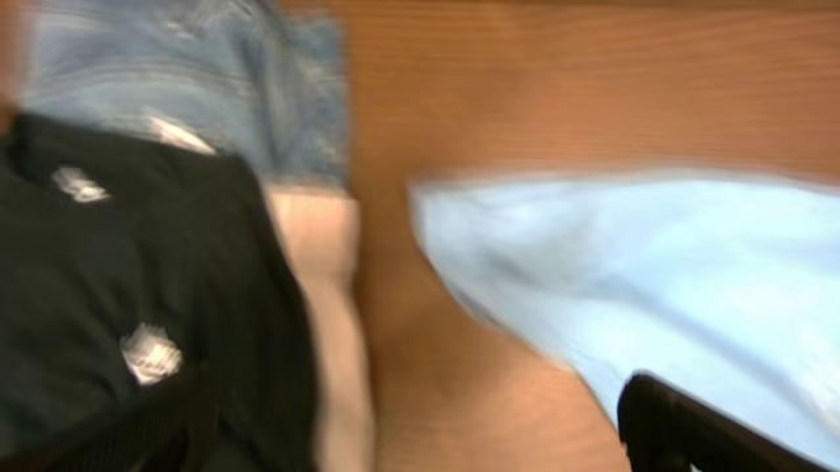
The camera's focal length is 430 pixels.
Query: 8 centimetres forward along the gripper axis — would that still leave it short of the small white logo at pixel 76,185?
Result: yes
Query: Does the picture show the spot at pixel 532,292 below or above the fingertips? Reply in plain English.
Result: In the picture, the spot at pixel 532,292 is above the fingertips.
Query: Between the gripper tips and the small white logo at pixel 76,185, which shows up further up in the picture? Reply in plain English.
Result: The small white logo at pixel 76,185 is further up in the picture.
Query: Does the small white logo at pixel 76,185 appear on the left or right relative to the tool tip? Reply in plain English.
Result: For alignment with the small white logo at pixel 76,185, the direction of travel is left.
